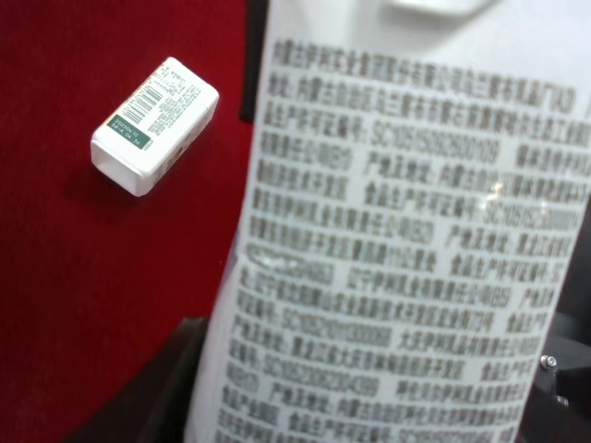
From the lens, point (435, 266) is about 68 millimeters away.
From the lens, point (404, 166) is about 67 millimeters away.
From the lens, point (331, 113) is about 67 millimeters away.
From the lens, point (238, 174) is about 408 millimeters away.
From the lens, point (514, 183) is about 68 millimeters away.
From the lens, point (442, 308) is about 69 millimeters away.
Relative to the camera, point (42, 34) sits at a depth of 393 millimeters.
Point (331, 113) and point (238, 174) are 345 millimeters apart.
